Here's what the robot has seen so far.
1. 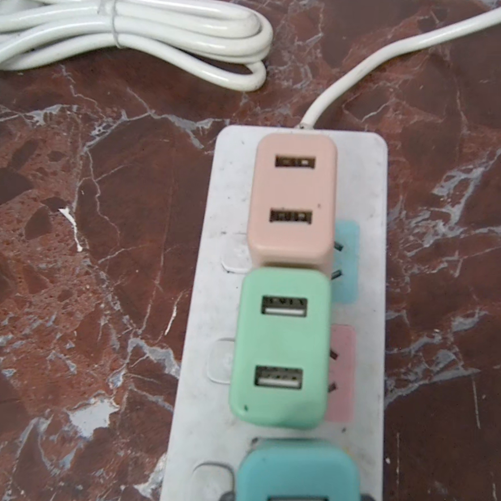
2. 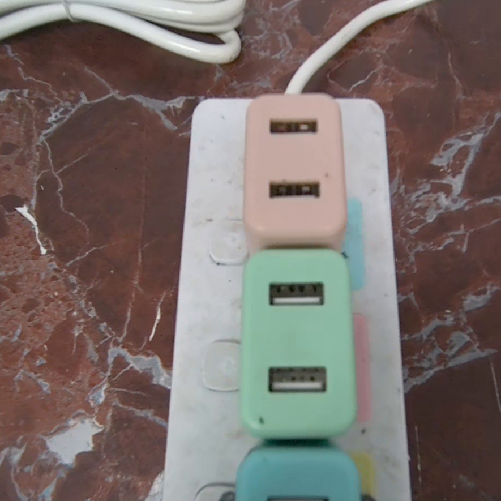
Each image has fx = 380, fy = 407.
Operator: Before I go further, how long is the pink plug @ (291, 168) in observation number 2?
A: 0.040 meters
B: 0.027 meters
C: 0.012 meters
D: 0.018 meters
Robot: A
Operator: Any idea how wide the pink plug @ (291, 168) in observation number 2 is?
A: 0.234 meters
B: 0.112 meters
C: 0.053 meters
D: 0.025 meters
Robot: D
